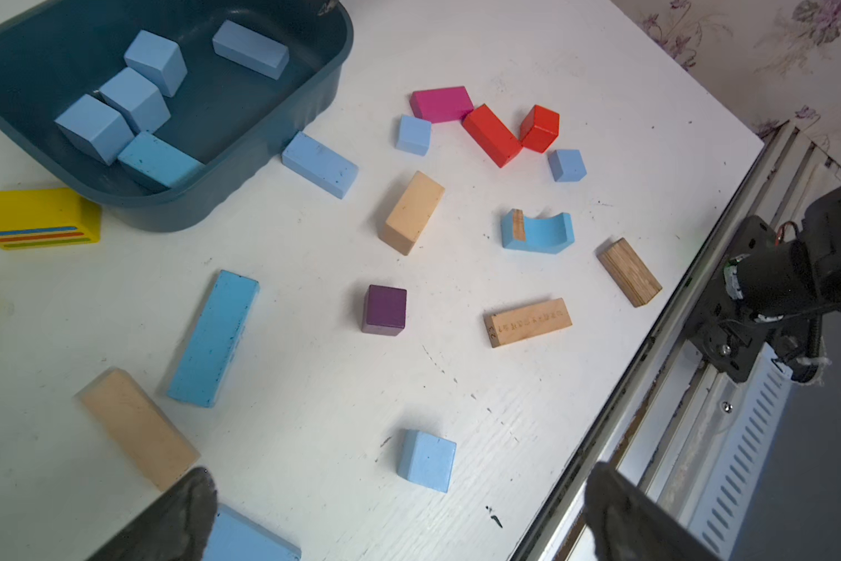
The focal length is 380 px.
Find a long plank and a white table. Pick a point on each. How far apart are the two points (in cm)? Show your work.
Long plank: pixel (213, 338), depth: about 26.1 cm
White table: pixel (315, 383), depth: about 28.0 cm
Offset in the image plane: about 7.5 cm
Depth offset = 28.0 - 26.1 = 1.9 cm
Straight-line distance = sqrt(offset in the image plane^2 + depth offset^2) = sqrt(7.5^2 + 1.9^2) = 7.7 cm
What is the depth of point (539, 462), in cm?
29.9
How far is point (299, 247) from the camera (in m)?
0.311
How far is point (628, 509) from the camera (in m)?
0.079
